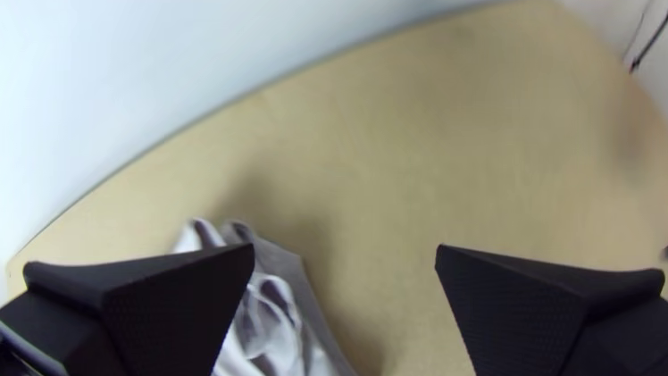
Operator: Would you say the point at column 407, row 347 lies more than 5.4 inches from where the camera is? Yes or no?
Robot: Yes
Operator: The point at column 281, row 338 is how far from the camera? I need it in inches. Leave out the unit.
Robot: 10.1
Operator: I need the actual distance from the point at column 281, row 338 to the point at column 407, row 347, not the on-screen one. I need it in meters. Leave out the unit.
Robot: 0.113
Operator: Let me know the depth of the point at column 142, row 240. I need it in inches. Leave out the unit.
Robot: 12.1
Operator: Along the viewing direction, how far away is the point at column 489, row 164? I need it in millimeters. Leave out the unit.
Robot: 301
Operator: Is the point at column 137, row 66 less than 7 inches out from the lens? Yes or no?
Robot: No
